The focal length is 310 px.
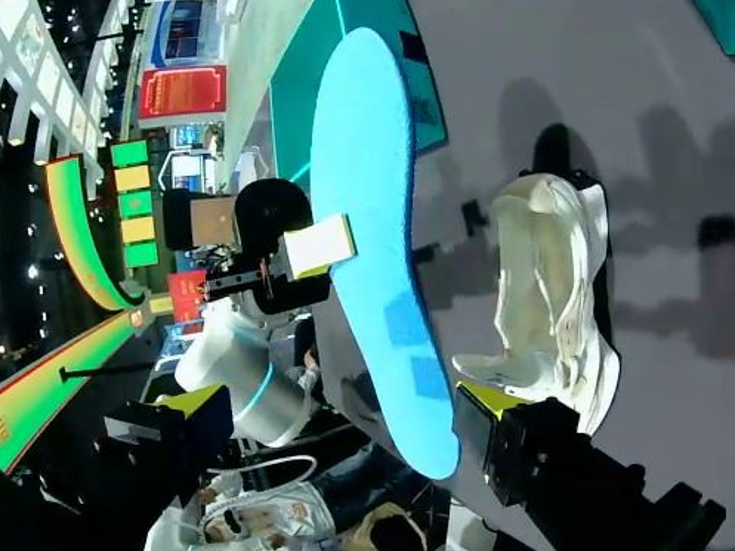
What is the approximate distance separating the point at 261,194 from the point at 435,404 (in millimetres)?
208

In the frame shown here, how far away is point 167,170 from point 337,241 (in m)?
7.83

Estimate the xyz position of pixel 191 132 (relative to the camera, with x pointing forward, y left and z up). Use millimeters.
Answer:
(6045, 4113, 3447)

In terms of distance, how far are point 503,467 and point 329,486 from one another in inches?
74.01

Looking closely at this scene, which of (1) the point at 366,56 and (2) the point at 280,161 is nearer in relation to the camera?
(1) the point at 366,56

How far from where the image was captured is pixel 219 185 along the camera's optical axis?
6.43 meters

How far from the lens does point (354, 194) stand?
0.484 feet

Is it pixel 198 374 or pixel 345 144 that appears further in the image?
pixel 198 374

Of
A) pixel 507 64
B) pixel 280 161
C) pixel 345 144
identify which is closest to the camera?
pixel 345 144

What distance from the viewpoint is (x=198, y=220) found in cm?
416.4

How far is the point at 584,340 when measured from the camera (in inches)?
8.08

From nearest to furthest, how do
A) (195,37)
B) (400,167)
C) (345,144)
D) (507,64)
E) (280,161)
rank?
(400,167)
(345,144)
(507,64)
(280,161)
(195,37)

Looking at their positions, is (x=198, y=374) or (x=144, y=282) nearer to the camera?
(x=198, y=374)

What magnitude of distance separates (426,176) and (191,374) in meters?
0.42

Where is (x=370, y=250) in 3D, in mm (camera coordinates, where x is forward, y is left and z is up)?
(144, -1, 12)

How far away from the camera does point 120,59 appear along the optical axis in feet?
15.13

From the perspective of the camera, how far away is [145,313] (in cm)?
625.7

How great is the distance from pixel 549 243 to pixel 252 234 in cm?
24.2

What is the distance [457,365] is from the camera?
0.736 feet

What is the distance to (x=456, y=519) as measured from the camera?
75.8 centimetres

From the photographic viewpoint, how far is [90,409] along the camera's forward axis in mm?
4483

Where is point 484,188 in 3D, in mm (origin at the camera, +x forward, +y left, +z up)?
(366, -148, 109)

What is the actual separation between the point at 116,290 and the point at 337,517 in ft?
23.88
